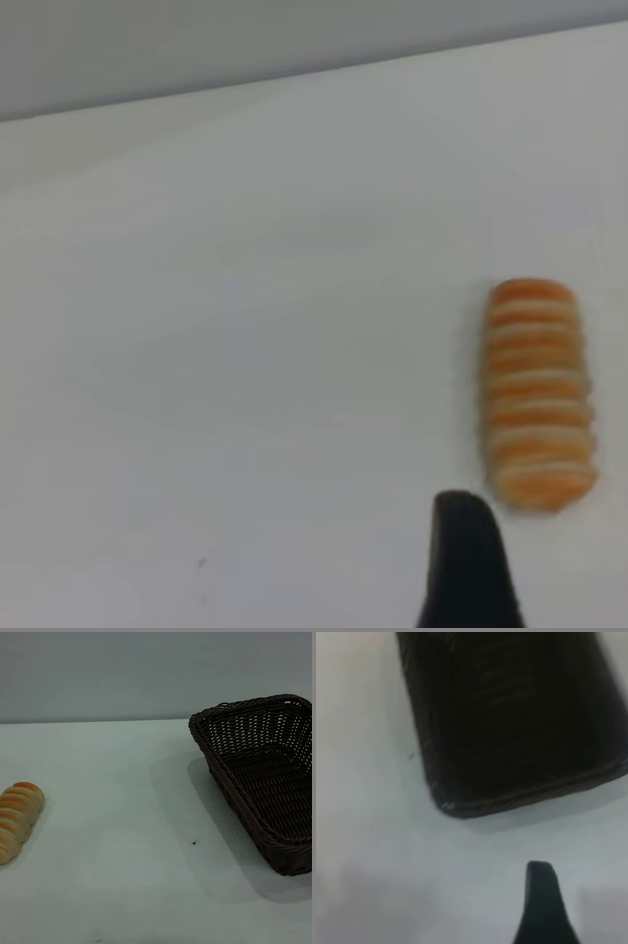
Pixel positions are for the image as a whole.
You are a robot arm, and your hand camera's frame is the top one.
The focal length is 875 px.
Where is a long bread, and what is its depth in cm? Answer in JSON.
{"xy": [539, 395], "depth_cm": 51.0}
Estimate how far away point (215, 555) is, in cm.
52.3
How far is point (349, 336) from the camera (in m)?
0.58
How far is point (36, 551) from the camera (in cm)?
53.4
